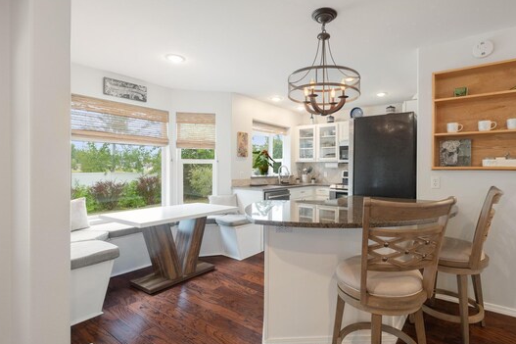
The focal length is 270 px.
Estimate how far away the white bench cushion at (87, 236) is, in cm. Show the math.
Edges: (70, 235), (108, 233)
Real size: about 39.9 cm
Size in pixels = sqrt((108 - 70)^2 + (235 - 233)^2) = 38 px
Depth = focal length * real size / size in pixels = 270 * 39.9 / 38 = 283.5 cm
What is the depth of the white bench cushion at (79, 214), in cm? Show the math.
Edges: (76, 198), (79, 230)
Real size: about 35.4 cm
Size in pixels = sqrt((79 - 76)^2 + (230 - 198)^2) = 32 px
Depth = focal length * real size / size in pixels = 270 * 35.4 / 32 = 298.7 cm
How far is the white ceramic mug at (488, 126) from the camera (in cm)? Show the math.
Edges: (477, 125), (496, 125)
Real size: about 16.9 cm
Size in pixels = 496 - 477 = 19 px
Depth = focal length * real size / size in pixels = 270 * 16.9 / 19 = 240.2 cm
